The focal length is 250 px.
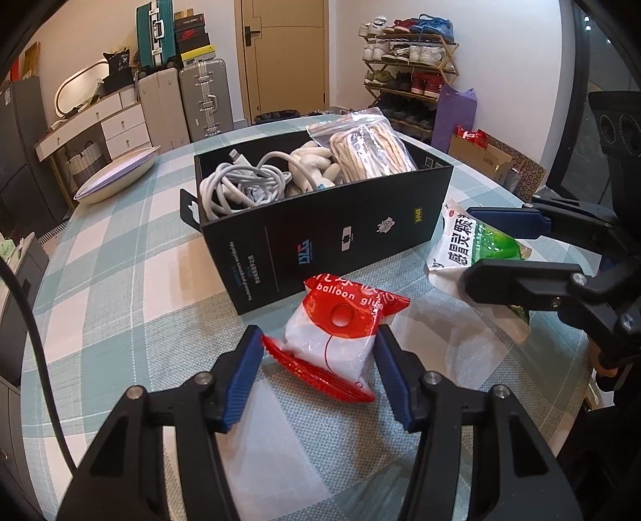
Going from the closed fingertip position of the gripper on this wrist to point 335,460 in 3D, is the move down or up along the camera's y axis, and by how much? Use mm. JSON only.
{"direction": "down", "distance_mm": 62}

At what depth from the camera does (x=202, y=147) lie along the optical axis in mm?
420

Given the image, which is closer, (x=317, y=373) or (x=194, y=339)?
(x=317, y=373)

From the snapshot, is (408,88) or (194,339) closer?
(194,339)

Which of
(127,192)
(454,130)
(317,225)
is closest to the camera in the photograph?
(317,225)

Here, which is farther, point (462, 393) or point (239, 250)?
point (239, 250)

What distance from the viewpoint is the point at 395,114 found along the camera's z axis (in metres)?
1.41

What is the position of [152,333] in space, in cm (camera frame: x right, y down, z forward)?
(-12.0, 4.9, 14.4)

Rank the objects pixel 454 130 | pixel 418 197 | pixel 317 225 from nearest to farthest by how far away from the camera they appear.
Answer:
1. pixel 317 225
2. pixel 418 197
3. pixel 454 130

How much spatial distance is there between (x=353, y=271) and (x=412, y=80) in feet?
5.44

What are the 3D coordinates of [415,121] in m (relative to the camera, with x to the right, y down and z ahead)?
(0.619, -0.929, 1.294)

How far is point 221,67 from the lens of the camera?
1213 mm

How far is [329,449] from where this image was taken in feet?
0.33

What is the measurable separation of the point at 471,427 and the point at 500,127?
1.59 meters

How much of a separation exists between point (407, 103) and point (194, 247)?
5.866ft

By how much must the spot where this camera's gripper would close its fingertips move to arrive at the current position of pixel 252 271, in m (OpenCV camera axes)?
(-0.038, -0.032, 0.006)

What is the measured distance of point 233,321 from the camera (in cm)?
15.5

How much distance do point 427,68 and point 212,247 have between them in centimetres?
161.6

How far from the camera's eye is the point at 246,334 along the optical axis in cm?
10.8

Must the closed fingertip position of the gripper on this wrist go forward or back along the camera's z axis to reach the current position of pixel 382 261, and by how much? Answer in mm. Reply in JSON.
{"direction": "forward", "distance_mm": 61}

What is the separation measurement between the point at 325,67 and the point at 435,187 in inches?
107.62

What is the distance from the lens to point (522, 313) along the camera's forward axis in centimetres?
7.7

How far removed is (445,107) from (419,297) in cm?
141.0

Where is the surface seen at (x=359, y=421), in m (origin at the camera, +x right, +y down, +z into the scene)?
(0.022, 0.082, 0.111)

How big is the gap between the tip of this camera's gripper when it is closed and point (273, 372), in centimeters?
3.7

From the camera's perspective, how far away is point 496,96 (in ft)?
2.88

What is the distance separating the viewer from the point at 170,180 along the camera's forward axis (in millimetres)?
316
